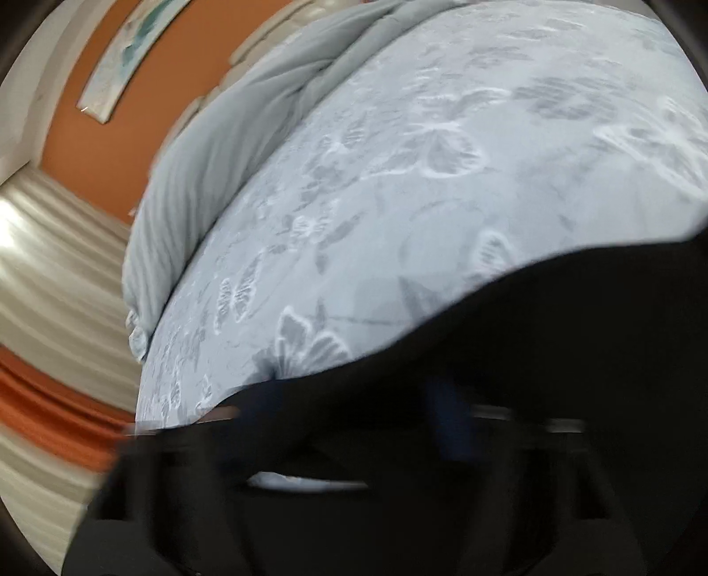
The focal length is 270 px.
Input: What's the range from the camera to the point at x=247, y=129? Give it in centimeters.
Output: 59.5 centimeters
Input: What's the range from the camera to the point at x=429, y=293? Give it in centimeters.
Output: 14.3 centimeters
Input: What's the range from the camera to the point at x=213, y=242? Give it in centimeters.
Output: 61.3 centimeters
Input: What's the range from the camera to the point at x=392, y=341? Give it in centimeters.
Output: 14.2 centimeters
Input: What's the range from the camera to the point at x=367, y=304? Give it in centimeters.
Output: 17.1 centimeters
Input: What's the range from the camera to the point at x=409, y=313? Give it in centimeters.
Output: 14.6 centimeters
